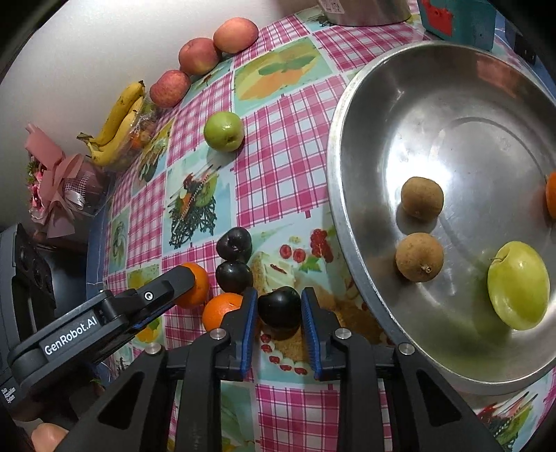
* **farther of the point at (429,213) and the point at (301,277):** The point at (301,277).
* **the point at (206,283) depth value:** 15cm.
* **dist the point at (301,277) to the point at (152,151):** 33cm.
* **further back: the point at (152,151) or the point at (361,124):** The point at (152,151).
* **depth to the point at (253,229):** 16cm.
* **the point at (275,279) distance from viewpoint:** 15cm.
